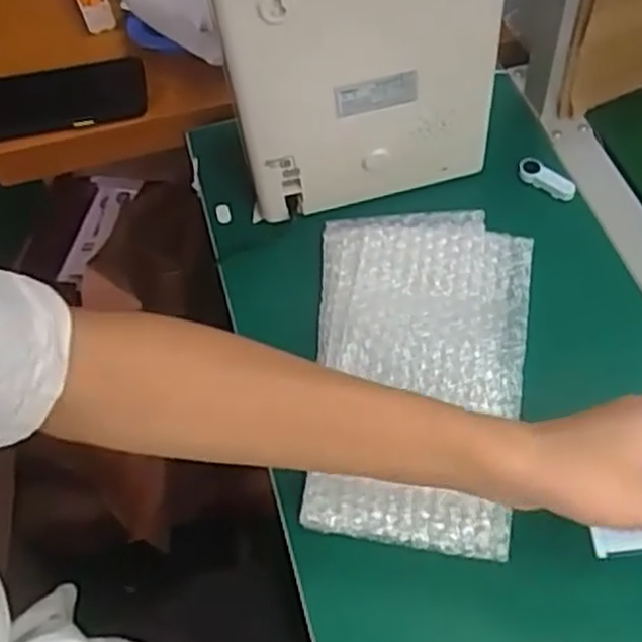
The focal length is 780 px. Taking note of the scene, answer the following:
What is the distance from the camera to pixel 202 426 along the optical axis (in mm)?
421

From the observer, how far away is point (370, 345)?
1.718ft

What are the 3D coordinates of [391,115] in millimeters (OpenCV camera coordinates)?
(52, -149, 544)

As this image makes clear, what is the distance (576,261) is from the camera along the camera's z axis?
58.1 cm

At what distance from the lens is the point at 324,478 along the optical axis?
48.6 cm

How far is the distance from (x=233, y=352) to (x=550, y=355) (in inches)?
9.32

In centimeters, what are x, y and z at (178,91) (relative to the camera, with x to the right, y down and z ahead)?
(-12.6, -20.8, 69.4)

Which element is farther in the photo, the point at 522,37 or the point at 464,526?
the point at 522,37

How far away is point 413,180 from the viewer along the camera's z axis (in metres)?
0.612

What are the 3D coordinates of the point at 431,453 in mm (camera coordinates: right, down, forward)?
(58, 67, 406)

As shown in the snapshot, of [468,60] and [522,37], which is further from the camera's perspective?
[522,37]

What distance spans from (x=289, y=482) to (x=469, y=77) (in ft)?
0.975

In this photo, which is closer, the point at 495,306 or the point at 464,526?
the point at 464,526

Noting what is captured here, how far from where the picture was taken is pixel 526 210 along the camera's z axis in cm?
61.5

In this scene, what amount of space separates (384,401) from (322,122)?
0.222 metres

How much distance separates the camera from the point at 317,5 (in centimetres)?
45.1

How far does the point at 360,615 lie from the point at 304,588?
37 mm

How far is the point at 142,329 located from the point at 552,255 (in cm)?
32.2

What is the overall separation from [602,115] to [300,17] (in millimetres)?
462

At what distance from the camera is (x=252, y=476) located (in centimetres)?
119.5

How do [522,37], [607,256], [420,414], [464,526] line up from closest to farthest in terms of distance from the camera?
[420,414] < [464,526] < [607,256] < [522,37]

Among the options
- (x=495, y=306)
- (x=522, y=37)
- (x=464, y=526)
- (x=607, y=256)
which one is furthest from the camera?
(x=522, y=37)

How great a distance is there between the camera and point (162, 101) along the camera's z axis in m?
0.689
